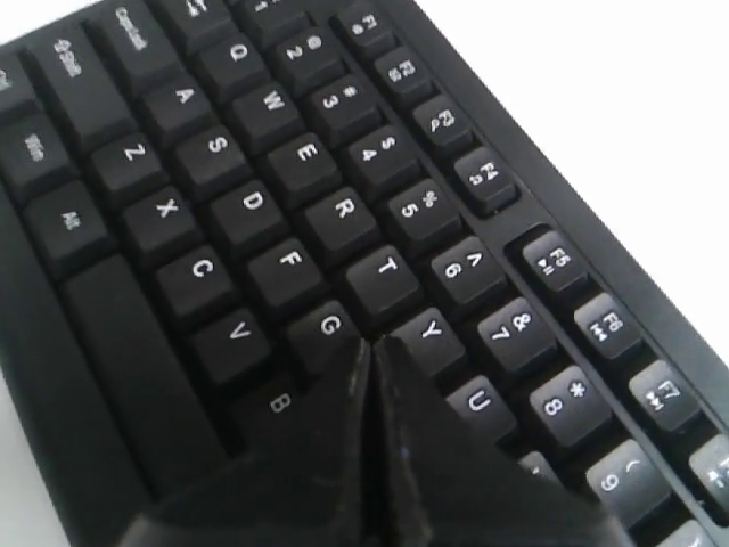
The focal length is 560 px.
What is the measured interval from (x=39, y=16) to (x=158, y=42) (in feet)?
0.187

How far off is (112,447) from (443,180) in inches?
3.96

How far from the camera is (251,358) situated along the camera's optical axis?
0.128m

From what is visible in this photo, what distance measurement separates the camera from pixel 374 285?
13.5cm

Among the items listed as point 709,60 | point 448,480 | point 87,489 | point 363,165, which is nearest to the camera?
point 448,480

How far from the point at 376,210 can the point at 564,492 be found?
0.092m

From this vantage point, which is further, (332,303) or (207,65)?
(207,65)

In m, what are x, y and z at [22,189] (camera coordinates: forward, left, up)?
(0.144, 0.086, 0.016)

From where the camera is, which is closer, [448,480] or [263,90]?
[448,480]

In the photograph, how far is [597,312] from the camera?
13.2 cm

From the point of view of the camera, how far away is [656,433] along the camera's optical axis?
12.3cm

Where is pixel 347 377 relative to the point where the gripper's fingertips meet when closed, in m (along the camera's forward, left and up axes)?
(-0.024, 0.004, 0.012)

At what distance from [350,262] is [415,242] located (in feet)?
0.055

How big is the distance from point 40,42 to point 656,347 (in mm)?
180

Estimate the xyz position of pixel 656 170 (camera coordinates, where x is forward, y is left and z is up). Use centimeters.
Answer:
(17.4, -9.0, 2.5)

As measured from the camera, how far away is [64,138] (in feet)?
0.495

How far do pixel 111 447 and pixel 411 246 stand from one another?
8.2cm

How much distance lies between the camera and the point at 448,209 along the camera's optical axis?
0.141m

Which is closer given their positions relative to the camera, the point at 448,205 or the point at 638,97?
the point at 448,205

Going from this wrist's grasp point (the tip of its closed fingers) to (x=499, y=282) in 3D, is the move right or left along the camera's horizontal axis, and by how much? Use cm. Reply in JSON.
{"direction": "right", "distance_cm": 3.1}

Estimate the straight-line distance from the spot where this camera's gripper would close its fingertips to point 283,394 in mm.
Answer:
21

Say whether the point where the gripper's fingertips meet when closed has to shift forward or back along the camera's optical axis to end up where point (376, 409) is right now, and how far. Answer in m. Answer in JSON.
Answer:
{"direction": "back", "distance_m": 0.019}

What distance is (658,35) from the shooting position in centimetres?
19.2

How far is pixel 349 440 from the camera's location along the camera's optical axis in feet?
0.248

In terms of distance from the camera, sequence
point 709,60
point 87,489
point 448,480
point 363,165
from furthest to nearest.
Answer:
point 709,60
point 363,165
point 87,489
point 448,480

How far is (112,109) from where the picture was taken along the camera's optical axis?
0.150m

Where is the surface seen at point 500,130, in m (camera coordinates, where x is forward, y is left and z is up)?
(0.152, -0.037, 0.033)
